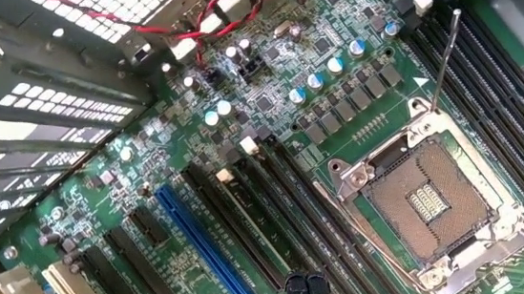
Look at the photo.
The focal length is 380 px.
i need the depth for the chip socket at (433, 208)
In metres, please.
around 0.211 m
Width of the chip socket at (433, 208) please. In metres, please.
around 0.048 m
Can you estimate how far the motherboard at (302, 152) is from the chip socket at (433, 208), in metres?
around 0.081 m
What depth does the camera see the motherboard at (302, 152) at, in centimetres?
around 21.7 cm
